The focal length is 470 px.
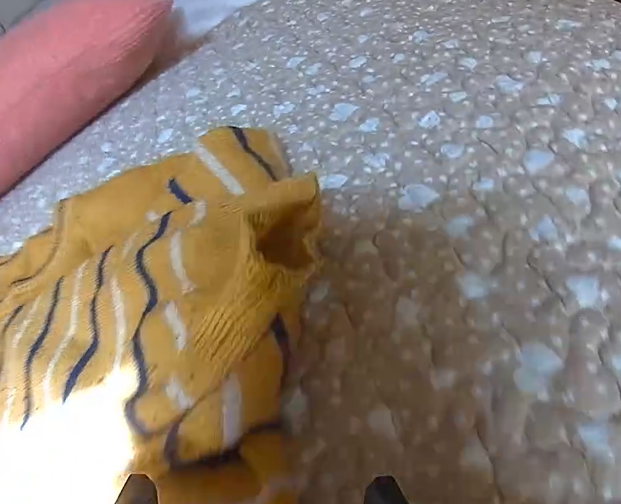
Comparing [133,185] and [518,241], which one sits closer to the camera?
[518,241]

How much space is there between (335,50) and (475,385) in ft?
0.879

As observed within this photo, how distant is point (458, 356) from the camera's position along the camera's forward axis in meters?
0.135

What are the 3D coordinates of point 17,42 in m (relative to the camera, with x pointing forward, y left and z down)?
(0.424, 0.314, -0.262)

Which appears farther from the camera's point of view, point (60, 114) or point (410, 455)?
point (60, 114)

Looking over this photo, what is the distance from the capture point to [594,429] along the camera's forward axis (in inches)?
4.05

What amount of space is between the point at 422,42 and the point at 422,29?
0.073 ft

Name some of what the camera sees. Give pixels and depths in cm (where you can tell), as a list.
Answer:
- mustard-yellow knitted garment (146, 294)
- pink pillow (39, 95): 41.7 cm
- tan quilted bedspread (575, 294): 13.2 cm

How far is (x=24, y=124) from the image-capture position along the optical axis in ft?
1.412

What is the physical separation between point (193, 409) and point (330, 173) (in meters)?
0.134

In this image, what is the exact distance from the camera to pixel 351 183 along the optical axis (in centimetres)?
21.1

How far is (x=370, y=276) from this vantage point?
170 mm

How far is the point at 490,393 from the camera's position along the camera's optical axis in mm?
123

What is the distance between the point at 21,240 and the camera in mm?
353

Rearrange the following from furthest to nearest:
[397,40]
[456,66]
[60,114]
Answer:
1. [60,114]
2. [397,40]
3. [456,66]

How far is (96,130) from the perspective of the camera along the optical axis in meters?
0.448

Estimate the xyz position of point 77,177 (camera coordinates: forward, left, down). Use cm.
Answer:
(37.2, 19.7, -7.4)

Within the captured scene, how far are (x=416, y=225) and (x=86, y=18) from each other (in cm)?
41.5
